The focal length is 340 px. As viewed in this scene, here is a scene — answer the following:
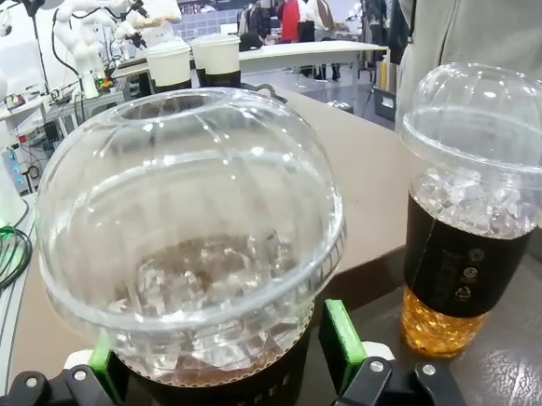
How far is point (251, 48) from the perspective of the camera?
6.829 feet

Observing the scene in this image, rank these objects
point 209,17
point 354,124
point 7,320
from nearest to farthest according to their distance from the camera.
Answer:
1. point 7,320
2. point 354,124
3. point 209,17

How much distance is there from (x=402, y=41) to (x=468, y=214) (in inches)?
113.27

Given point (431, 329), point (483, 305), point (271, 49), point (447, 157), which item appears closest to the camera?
point (447, 157)

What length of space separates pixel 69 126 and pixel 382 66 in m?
2.990

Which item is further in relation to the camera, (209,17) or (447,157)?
(209,17)

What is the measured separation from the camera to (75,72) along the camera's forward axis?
2.257 metres

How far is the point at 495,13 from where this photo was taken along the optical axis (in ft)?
1.210

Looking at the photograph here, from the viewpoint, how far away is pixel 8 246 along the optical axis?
593 millimetres

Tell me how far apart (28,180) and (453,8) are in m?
2.938

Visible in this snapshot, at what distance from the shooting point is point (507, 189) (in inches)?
4.48

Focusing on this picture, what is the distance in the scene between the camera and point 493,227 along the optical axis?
12.6 cm

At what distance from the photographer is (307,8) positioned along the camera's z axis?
15.612 feet

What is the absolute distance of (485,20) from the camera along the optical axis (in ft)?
1.281

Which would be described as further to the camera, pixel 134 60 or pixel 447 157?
pixel 134 60

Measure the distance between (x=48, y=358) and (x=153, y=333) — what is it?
224 millimetres

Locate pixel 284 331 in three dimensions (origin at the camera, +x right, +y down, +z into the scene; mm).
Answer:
(4, 37, 94)

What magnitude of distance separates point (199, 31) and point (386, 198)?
6.438 metres

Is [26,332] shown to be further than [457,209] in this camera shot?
Yes

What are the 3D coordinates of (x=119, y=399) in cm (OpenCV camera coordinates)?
(-5.4, 7.1, 9.9)

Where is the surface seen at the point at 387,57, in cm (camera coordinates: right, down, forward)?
(119.3, -148.6, 308.9)

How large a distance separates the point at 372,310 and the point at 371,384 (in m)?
0.165

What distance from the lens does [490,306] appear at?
0.158 metres
